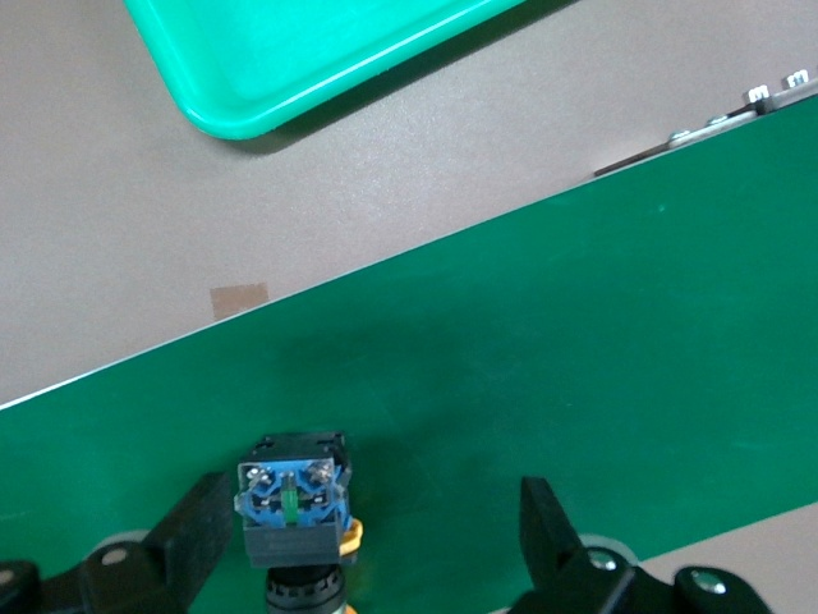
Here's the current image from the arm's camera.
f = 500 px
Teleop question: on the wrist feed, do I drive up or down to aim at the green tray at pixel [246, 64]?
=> Up, as the camera sees it.
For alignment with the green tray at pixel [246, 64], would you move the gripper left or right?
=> Looks like left.
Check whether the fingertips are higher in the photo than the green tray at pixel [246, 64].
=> No.
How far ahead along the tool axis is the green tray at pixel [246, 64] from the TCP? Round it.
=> About 4 inches.
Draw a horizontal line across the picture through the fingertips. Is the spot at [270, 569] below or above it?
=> In the picture, the spot at [270, 569] is below the fingertips.
